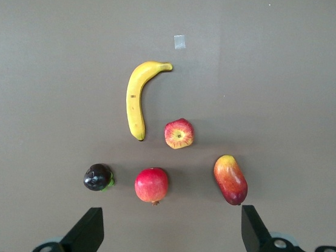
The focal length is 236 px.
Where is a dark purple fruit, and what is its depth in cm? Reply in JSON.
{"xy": [99, 177], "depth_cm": 54.0}
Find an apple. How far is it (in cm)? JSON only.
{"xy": [179, 134], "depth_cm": 51.0}
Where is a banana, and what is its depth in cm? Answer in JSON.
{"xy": [136, 96], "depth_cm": 52.5}
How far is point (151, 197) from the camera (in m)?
0.525
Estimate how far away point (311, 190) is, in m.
0.579
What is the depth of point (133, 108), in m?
0.527
